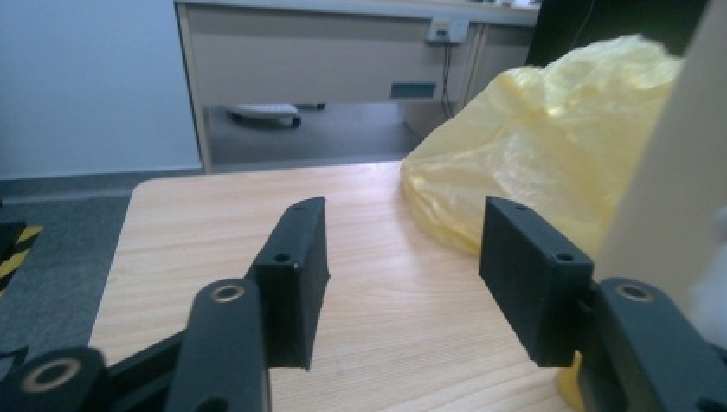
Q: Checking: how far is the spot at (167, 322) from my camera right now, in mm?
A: It's 294 millimetres away.
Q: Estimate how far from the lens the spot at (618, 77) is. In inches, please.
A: The depth is 12.7 inches.
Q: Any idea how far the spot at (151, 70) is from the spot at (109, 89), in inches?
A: That's roughly 6.0 inches.
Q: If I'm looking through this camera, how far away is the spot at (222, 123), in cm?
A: Roughly 202.9 centimetres.
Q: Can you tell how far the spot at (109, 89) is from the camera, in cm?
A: That's 125.8 centimetres.
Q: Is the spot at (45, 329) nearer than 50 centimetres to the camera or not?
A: no
